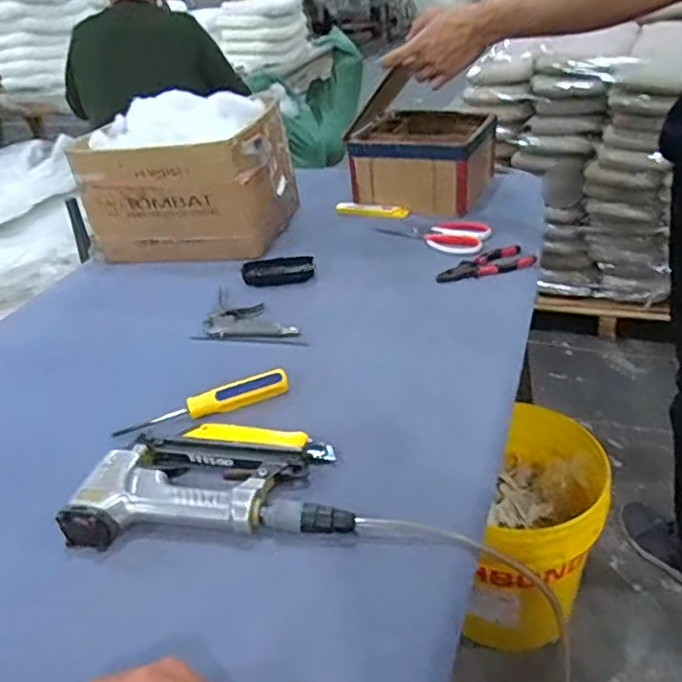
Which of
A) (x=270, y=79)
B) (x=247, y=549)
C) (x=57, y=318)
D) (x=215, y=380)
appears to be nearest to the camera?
(x=247, y=549)

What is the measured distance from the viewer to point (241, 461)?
24.31 inches

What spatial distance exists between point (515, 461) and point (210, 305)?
0.731m

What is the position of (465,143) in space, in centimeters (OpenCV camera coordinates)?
(20.9, -33.0, 105.8)

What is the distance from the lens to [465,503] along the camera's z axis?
0.579 meters

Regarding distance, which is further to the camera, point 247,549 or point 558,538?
point 558,538

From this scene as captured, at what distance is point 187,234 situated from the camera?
1.022 metres

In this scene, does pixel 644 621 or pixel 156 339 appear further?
pixel 644 621

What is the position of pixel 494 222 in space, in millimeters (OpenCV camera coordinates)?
(266, -205, 1096)

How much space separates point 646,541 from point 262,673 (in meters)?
1.136

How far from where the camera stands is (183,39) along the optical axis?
2.094 m

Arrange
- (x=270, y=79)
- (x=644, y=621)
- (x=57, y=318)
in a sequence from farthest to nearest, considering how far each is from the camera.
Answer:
(x=270, y=79) → (x=644, y=621) → (x=57, y=318)

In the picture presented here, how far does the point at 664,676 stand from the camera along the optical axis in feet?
3.701

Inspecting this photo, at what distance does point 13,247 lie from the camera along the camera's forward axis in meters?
2.367

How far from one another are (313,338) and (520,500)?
603mm

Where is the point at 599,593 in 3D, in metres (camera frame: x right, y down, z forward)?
(0.522, 0.510, 1.278)

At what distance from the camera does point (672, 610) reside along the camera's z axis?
1232mm

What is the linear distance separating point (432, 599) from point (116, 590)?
0.868 ft

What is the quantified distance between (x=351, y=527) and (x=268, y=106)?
73.9cm

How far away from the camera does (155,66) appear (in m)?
2.114

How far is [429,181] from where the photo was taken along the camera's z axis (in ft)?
3.561

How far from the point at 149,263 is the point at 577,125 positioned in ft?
4.265

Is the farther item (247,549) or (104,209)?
(104,209)
